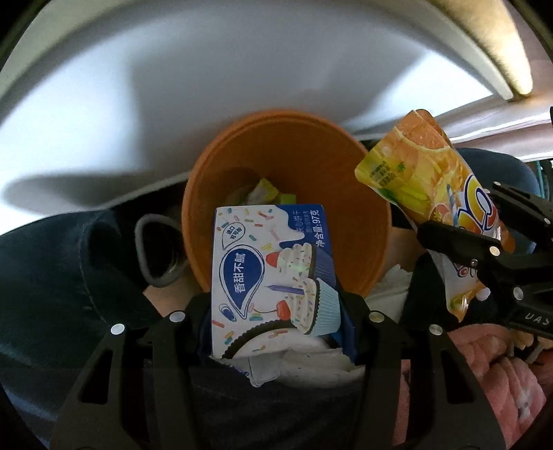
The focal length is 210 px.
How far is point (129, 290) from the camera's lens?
0.454ft

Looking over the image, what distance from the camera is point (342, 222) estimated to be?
0.319 metres

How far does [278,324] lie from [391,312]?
245 millimetres

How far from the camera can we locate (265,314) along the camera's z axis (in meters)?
0.072

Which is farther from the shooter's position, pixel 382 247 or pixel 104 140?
pixel 382 247

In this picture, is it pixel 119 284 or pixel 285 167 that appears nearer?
pixel 119 284

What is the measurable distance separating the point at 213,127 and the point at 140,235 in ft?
0.448

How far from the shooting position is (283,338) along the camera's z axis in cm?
6.8

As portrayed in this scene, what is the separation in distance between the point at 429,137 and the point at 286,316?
0.120 meters

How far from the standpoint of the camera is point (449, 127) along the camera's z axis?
1.074 feet

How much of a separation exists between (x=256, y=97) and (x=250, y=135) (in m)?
0.051

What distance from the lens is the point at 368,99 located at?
0.747 ft

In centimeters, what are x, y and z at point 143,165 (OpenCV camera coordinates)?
(-17.2, -7.6, 22.5)

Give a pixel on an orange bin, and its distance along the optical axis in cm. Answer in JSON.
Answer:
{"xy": [375, 222], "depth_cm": 25.5}

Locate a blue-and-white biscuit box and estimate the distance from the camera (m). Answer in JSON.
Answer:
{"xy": [270, 277], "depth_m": 0.081}

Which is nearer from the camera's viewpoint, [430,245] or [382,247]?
[430,245]

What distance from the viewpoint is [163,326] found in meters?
0.066

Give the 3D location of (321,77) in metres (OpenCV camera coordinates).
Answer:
(0.041, -0.137, 0.160)

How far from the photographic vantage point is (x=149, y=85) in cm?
10.0
